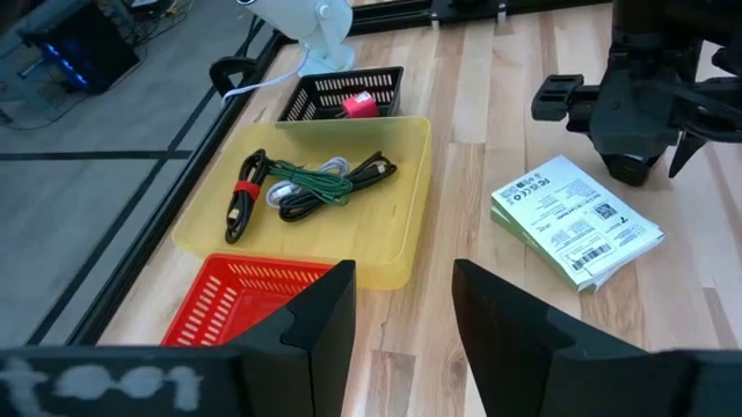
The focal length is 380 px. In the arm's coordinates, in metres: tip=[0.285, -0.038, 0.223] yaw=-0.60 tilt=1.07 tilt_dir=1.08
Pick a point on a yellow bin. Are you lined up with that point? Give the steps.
Yellow bin: at (366, 232)
Spot straight below the gripper: below the image
Error right in the image ≈ -0.065 m
Error up in the image ≈ 0.198 m
Image right, in the arm's axes = (cos(yaw), sin(yaw)) = (cos(-0.60), sin(-0.60)) = (0.825, -0.565)
Image up, in the arm's axes = (-sin(yaw), cos(yaw)) = (0.565, 0.825)
Move = error right * image right + error up * image up = -0.065 * (0.825, -0.565) + 0.198 * (0.565, 0.825) = (0.058, 0.200) m
Goal = tip + move = (0.285, -0.038) + (0.058, 0.200) = (0.343, 0.162) m
Distance to move = sqrt(0.058^2 + 0.200^2) = 0.208 m
Lined up (within 0.02 m)? 0.208 >= 0.02, so no
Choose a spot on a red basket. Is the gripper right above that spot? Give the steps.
Red basket: at (244, 287)
Spot straight below the gripper: below the image
Error right in the image ≈ -0.201 m
Error up in the image ≈ 0.145 m
Image right, in the arm's axes = (cos(yaw), sin(yaw)) = (cos(-0.60), sin(-0.60)) = (0.825, -0.565)
Image up, in the arm's axes = (-sin(yaw), cos(yaw)) = (0.565, 0.825)
Move = error right * image right + error up * image up = -0.201 * (0.825, -0.565) + 0.145 * (0.565, 0.825) = (-0.084, 0.233) m
Goal = tip + move = (0.285, -0.038) + (-0.084, 0.233) = (0.201, 0.195) m
Distance to move = sqrt((-0.084)^2 + 0.233^2) = 0.248 m
Lined up (within 0.02 m)? 0.248 >= 0.02, so no
